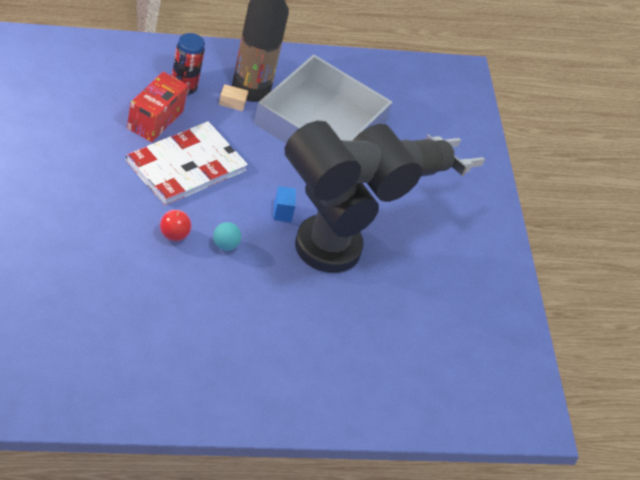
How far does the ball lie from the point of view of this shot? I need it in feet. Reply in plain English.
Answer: The estimated depth of the ball from the camera is 12.1 feet.
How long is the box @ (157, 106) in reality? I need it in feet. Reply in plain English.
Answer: The longest visible dimension of the box @ (157, 106) is 0.5 feet.
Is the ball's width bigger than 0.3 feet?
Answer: No
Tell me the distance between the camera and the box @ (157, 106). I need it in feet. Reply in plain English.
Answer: Relative to the camera, the box @ (157, 106) sits at a depth of 12.6 feet.
